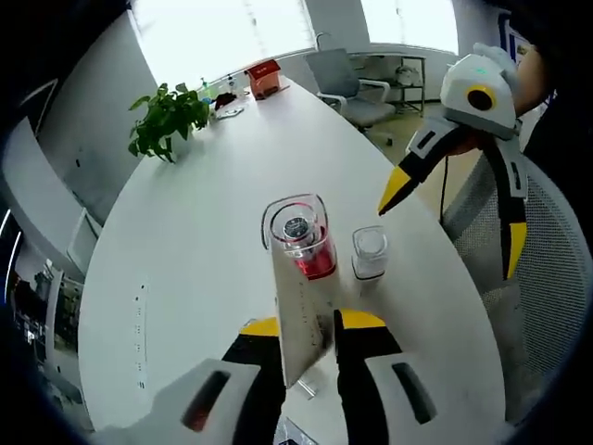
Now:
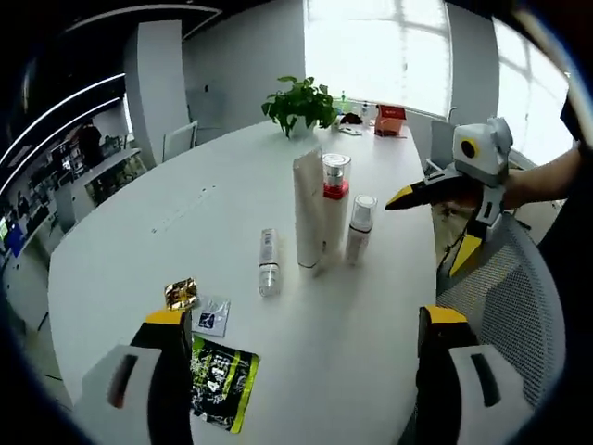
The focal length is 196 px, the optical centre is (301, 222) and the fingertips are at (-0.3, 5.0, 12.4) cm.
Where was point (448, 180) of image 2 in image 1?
[444, 138]
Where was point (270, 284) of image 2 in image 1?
[310, 390]
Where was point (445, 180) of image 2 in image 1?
[440, 140]
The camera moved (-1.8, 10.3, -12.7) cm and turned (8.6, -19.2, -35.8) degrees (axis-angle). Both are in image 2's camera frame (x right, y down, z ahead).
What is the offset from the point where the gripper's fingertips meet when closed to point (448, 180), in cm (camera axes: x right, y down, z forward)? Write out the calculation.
Same point in image 1: (444, 138)
Lens distortion: too large to triangulate
Estimated depth ≈ 20.6 cm
Right of the camera ≈ 20.1 cm
Down from the camera ≈ -5.7 cm
From the fingertips = (right, down, depth) − fingertips = (20.1, -5.7, 20.6) − (-0.3, 5.0, 12.4) = (20.4, -10.7, 8.2) cm
If I closed now, would that point be between the fingertips? no
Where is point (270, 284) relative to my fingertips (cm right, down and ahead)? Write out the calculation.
Same point in image 1: (310, 390)
Lens distortion: too large to triangulate
Estimated depth ≈ 26.1 cm
Right of the camera ≈ -4.3 cm
Down from the camera ≈ 8.6 cm
From the fingertips = (right, down, depth) − fingertips = (-4.3, 8.6, 26.1) − (-0.3, 5.0, 12.4) = (-4.0, 3.6, 13.7) cm
If I closed now, would that point be between the fingertips? no
